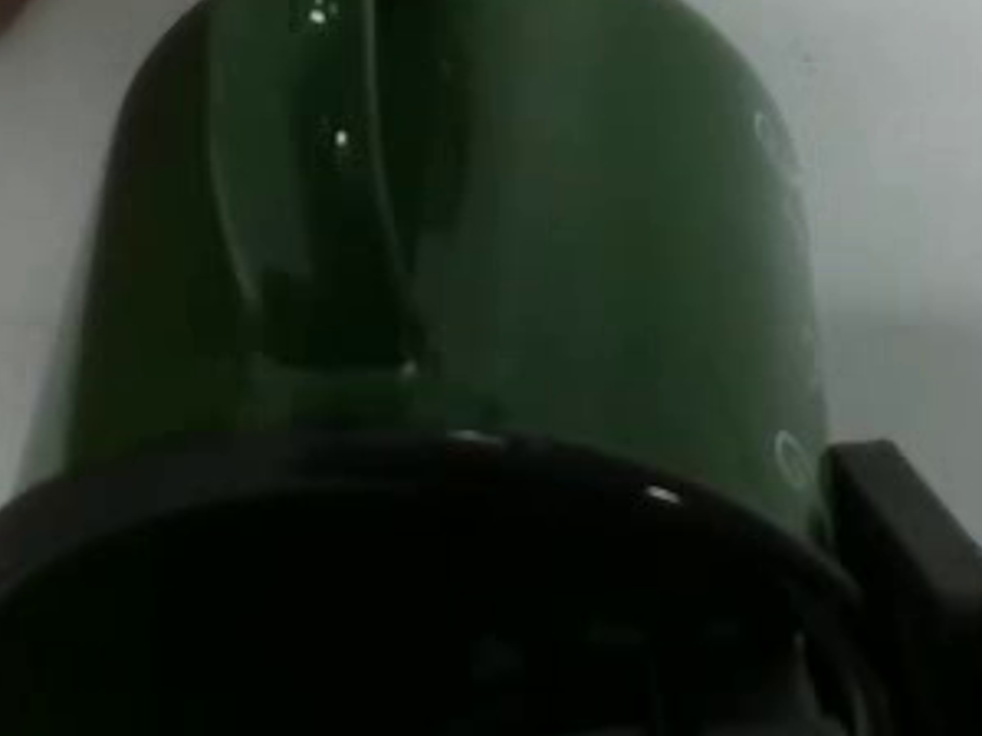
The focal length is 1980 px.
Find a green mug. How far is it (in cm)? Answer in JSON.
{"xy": [438, 392], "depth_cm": 14.5}
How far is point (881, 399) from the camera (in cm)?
26.3
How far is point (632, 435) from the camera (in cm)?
15.0
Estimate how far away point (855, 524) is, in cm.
17.8
